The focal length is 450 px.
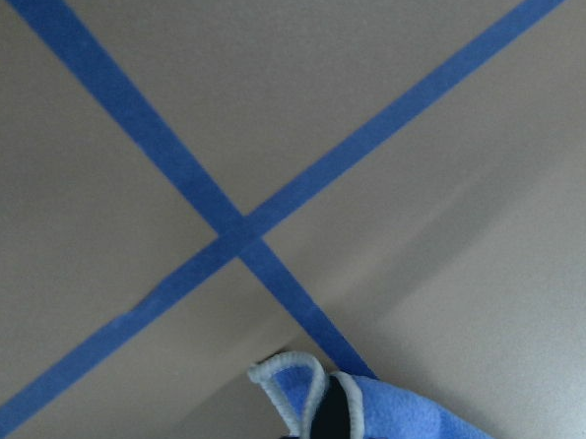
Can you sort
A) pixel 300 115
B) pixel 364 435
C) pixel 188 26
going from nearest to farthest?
pixel 188 26 → pixel 300 115 → pixel 364 435

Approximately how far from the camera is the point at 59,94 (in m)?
0.123

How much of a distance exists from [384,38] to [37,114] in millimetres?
108

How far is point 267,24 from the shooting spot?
5.34 inches

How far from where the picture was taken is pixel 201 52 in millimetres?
132

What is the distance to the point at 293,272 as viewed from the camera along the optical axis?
174 mm

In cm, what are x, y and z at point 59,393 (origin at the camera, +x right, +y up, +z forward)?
(-8.1, -6.0, 15.8)

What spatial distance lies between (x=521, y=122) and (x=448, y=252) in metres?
0.061

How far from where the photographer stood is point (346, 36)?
0.478 feet

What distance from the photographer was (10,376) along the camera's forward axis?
0.150 m

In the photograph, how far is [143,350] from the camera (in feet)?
0.536

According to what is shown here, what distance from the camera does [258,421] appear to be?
0.198 metres

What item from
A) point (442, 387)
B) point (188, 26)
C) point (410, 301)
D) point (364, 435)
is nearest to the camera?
point (188, 26)

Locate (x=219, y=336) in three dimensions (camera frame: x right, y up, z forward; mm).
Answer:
(-28, -44, 173)

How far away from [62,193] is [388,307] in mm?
135

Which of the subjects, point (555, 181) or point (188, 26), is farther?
point (555, 181)

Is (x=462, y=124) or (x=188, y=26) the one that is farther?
(x=462, y=124)

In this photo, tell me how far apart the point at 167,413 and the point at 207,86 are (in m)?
0.125

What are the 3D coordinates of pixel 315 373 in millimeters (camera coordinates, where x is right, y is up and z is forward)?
(9, -60, 177)

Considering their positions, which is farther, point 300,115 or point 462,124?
point 462,124

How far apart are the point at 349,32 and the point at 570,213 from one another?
0.147m

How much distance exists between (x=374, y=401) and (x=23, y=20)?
175mm

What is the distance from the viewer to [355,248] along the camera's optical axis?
179 mm
